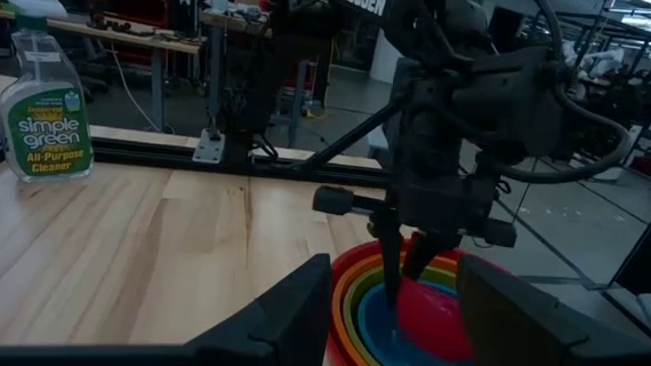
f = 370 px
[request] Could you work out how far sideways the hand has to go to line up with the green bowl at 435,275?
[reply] Approximately 2.6 inches right.
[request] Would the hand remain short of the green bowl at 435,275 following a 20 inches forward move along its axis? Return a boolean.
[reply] false
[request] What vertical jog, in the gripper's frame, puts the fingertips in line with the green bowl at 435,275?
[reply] You'd move 6.3 inches down.
